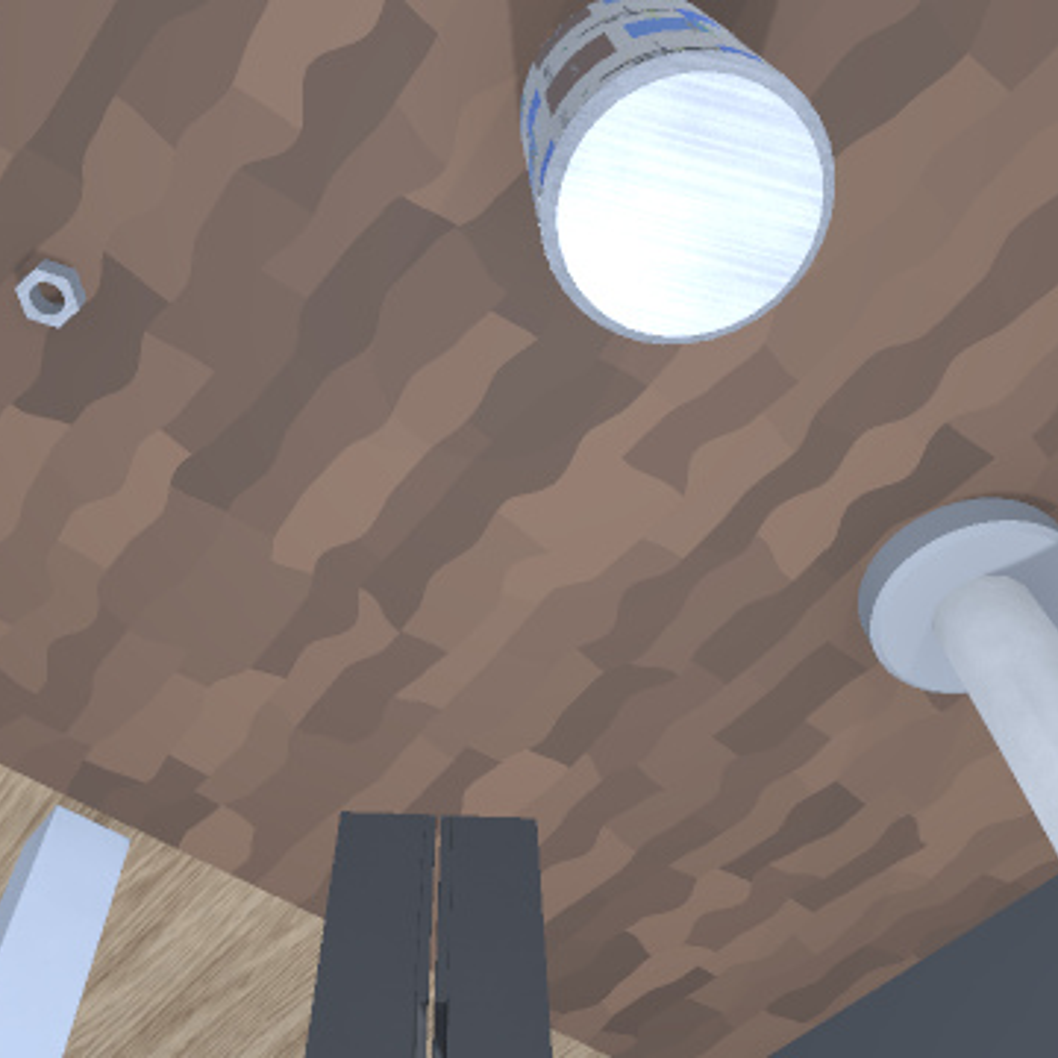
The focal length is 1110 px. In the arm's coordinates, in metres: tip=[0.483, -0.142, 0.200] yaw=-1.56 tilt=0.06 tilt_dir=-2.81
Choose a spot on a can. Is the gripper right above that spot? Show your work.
Can: at (671, 171)
Going straight down, the gripper lands at: (448, 213)
Offset right in the image: about 0.053 m
Offset up in the image: about 0.045 m
Image right, in the arm's axes = (cos(yaw), sin(yaw)) = (cos(-1.56), sin(-1.56)) = (0.011, -1.000)
Image up, in the arm's axes = (-sin(yaw), cos(yaw)) = (1.000, 0.011)
Move = offset right * image right + offset up * image up = 0.053 * (0.011, -1.000) + 0.045 * (1.000, 0.011) = (0.046, -0.053) m
Goal = tip + move = (0.483, -0.142) + (0.046, -0.053) = (0.529, -0.195) m
Length of the move = sqrt(0.046^2 + (-0.053)^2) = 0.070 m
Lined up (within 0.02 m)? 0.070 >= 0.02, so no
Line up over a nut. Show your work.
Nut: at (45, 307)
Going straight down, the gripper lands at: (448, 213)
Offset right in the image: about -0.143 m
Offset up in the image: about -0.038 m
Image right, in the arm's axes = (cos(yaw), sin(yaw)) = (cos(-1.56), sin(-1.56)) = (0.011, -1.000)
Image up, in the arm's axes = (-sin(yaw), cos(yaw)) = (1.000, 0.011)
Move = offset right * image right + offset up * image up = -0.143 * (0.011, -1.000) + (-0.038) * (1.000, 0.011) = (-0.040, 0.143) m
Goal = tip + move = (0.483, -0.142) + (-0.040, 0.143) = (0.443, 0.001) m
Length of the move = sqrt((-0.040)^2 + 0.143^2) = 0.148 m
Already lined up (within 0.02 m)? 0.148 >= 0.02, so no
